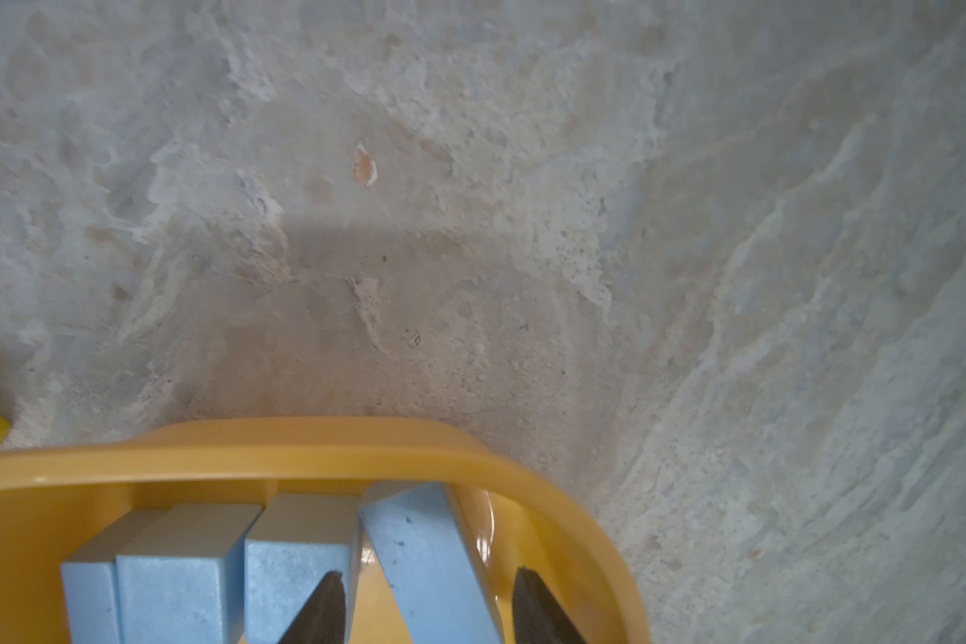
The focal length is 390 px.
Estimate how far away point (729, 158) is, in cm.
13.1
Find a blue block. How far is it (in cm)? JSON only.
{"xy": [412, 520], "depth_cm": 11.8}
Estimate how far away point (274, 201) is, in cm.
12.5
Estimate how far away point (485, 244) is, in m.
0.131
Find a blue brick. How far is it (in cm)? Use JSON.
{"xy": [181, 565], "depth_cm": 10.7}
